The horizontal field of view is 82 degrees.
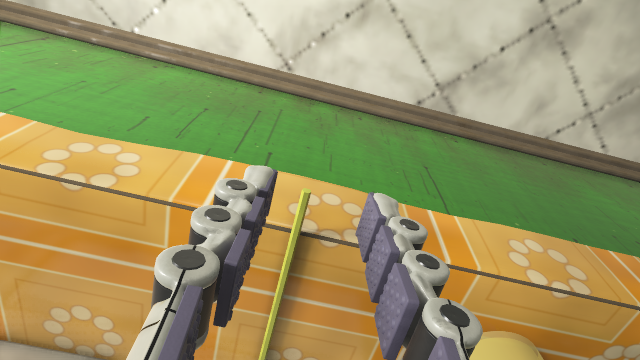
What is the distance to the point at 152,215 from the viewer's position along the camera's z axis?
288 millimetres

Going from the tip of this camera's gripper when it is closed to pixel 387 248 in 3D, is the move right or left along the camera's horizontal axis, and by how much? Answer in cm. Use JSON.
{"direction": "right", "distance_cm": 2.4}

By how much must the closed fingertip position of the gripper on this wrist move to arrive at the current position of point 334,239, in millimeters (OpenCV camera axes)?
(13, 30, 145)

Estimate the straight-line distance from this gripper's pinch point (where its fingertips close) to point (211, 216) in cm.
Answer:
5.1

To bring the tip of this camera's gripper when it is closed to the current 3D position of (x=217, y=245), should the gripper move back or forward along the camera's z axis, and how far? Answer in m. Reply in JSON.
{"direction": "back", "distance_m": 0.048}

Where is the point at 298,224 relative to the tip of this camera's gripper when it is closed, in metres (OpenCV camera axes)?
(-0.015, 0.016, 0.131)

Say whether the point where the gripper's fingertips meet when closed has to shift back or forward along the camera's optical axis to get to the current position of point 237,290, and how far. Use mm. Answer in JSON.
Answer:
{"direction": "back", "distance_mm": 44}

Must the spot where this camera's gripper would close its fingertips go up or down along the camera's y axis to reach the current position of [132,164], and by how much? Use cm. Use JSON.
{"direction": "up", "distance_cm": 3.0}

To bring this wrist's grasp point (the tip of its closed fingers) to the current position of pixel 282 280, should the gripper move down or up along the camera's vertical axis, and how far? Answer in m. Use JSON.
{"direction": "down", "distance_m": 0.066}

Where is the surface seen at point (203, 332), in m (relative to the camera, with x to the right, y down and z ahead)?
(-0.030, 0.039, 0.094)

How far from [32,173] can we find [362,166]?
1.428ft

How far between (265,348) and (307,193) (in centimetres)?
17.4

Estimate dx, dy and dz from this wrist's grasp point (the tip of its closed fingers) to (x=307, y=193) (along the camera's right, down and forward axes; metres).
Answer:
(-0.008, -0.008, 0.118)

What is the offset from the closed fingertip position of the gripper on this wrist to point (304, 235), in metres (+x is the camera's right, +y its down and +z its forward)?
(-0.011, 0.026, 0.143)

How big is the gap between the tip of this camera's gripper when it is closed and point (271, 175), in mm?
27

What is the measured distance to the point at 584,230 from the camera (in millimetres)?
598

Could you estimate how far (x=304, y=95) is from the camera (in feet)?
2.810

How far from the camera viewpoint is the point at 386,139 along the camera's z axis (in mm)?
751

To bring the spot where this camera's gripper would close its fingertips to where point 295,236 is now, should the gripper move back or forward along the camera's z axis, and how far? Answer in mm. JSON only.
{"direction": "forward", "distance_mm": 136}
